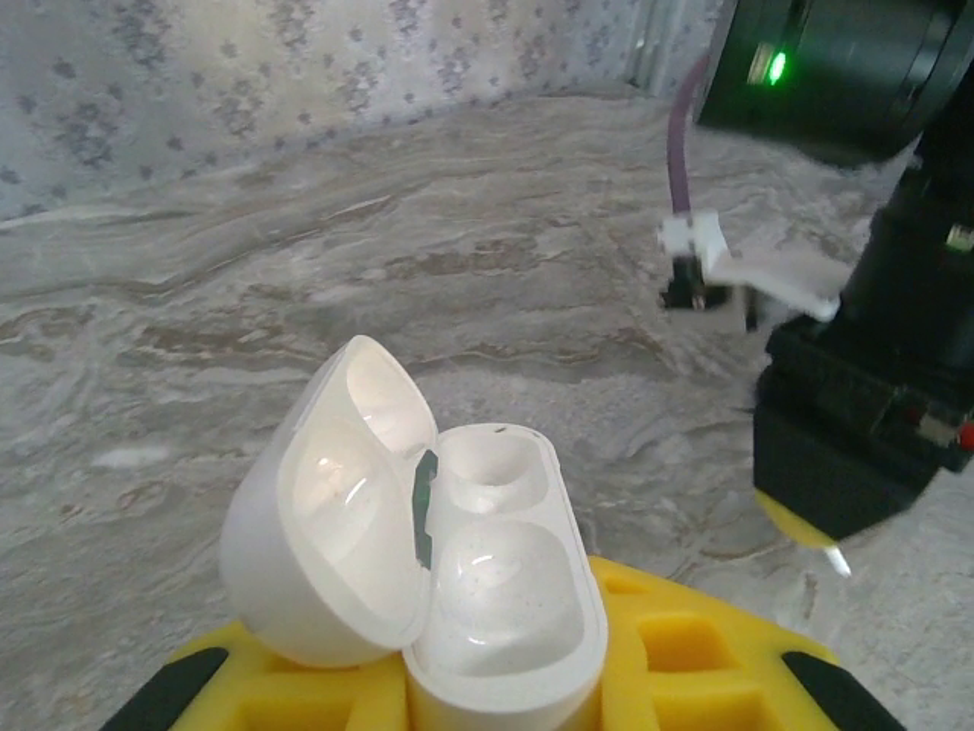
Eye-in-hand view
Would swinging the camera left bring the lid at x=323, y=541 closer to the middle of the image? yes
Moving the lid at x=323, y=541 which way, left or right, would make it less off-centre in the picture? right
